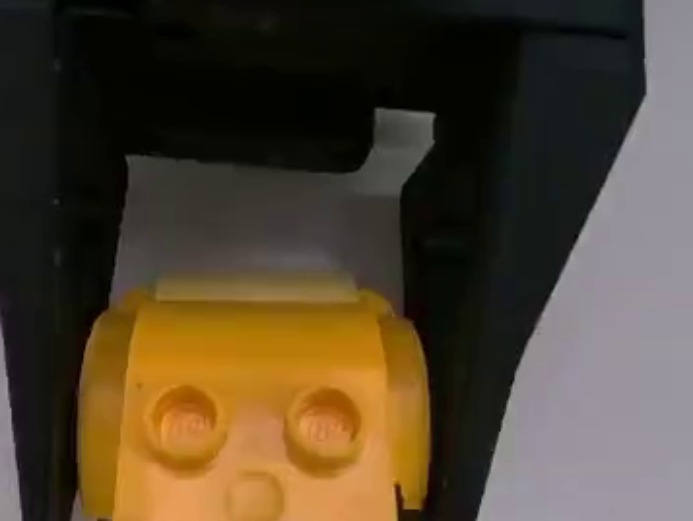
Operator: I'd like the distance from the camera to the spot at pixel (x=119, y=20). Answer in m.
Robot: 0.109 m
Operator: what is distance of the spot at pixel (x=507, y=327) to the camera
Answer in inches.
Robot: 4.2 in
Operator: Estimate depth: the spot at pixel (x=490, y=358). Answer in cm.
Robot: 10.6 cm
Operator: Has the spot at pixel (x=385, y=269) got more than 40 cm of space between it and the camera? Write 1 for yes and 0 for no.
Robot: 0
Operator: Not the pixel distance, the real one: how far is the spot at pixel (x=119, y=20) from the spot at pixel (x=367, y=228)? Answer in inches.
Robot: 2.8 in
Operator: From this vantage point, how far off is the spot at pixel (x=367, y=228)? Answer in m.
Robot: 0.163 m
